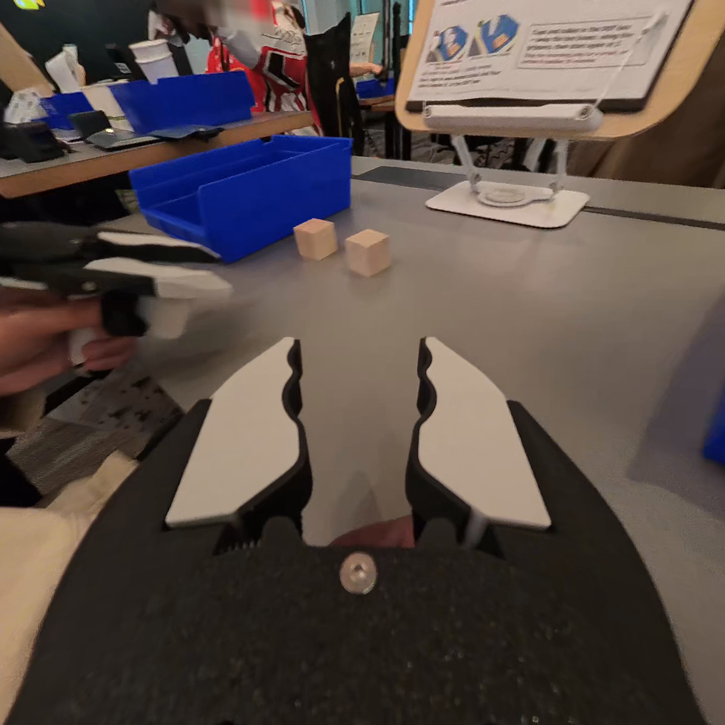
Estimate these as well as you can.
The point at column 62, row 476 sits 104.0cm from the camera.
Of the two, the point at column 489, row 228 and the point at column 696, row 521, the farther is the point at column 489, row 228.
distance from the point at column 62, row 476 to the point at column 108, row 219 is roughly 88.4cm
From the camera's viewpoint, the closer of the point at column 90, row 370 and the point at column 40, row 50 is the point at column 90, row 370.
Of the point at column 108, row 219 and the point at column 49, row 369, the camera is farther from the point at column 108, row 219.
